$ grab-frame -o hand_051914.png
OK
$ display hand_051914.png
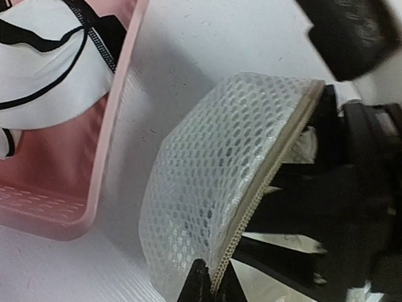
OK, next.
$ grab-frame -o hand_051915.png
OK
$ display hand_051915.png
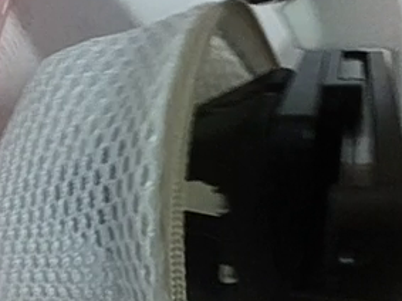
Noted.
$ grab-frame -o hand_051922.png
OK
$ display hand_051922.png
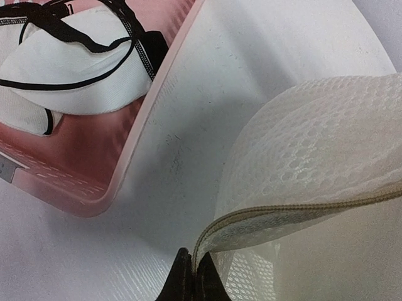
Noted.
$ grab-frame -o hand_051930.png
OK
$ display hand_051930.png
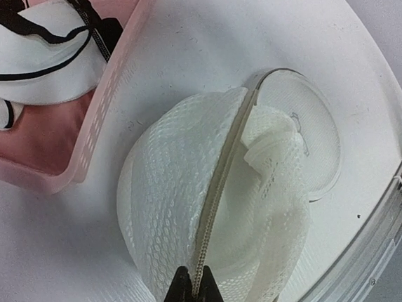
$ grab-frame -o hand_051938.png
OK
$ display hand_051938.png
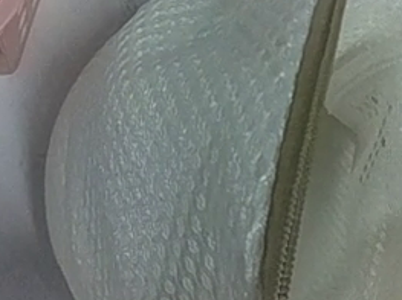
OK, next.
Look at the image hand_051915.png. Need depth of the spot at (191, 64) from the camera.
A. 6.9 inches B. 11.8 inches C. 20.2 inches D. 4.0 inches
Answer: D
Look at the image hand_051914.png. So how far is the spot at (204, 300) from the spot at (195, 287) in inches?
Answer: 0.2 inches
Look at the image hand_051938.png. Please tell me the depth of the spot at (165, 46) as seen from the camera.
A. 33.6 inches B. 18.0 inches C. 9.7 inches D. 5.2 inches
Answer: D
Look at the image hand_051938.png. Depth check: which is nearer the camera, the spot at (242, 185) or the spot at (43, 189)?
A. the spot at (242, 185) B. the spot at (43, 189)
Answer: A
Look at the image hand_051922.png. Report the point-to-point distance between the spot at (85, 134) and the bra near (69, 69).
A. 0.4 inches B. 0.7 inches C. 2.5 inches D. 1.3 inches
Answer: C
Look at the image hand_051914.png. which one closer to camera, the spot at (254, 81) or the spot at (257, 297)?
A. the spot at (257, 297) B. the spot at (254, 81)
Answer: B
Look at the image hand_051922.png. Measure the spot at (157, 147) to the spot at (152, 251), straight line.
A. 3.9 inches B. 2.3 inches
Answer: A
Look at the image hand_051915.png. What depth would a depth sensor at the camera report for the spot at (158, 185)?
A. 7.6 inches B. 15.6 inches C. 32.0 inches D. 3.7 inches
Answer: D
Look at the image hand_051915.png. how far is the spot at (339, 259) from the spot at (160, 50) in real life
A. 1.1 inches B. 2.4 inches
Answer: B
